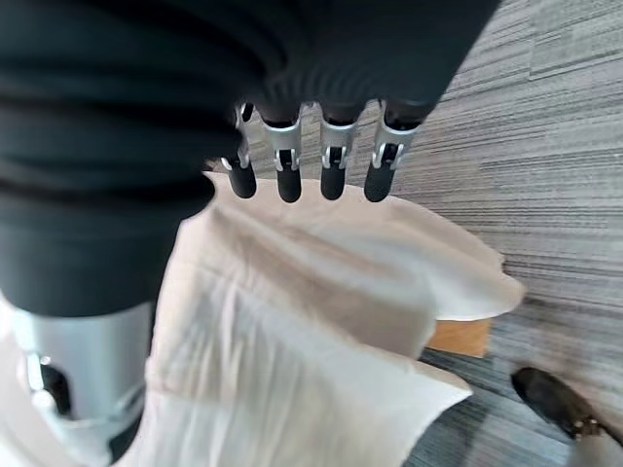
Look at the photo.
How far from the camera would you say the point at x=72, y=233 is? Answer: 55 millimeters
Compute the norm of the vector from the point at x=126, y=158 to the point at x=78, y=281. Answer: 28 millimeters
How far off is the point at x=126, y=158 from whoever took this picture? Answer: 52 millimeters
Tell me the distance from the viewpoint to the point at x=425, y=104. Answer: 93 millimeters
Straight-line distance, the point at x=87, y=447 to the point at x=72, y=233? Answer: 78 millimeters
